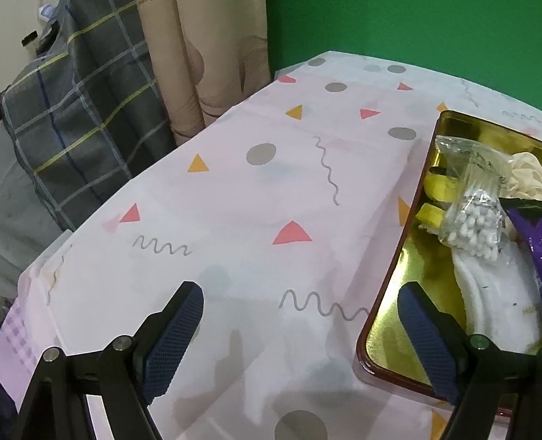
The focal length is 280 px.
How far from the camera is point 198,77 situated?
1.273 feet

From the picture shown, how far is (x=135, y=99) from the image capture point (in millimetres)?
585

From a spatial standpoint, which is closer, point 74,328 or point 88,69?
point 74,328

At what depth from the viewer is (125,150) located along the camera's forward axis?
0.578m

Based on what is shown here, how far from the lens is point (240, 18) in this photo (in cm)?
39.3

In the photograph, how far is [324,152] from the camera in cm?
26.8

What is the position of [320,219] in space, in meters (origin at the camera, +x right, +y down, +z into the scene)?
(0.039, 0.000, 0.217)

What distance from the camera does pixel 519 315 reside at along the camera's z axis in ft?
0.363

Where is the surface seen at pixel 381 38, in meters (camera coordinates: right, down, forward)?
(0.187, -0.322, 0.389)

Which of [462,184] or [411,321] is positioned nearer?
[411,321]

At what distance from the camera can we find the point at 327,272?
0.187 metres

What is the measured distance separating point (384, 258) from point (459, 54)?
38.5cm

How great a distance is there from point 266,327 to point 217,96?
0.376m

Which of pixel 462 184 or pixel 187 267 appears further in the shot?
pixel 187 267

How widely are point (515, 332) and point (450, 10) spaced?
44.6cm

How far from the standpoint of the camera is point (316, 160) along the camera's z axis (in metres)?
0.262

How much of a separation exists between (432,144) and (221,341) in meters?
0.210

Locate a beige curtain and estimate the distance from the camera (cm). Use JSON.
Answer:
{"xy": [207, 15], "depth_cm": 31.9}
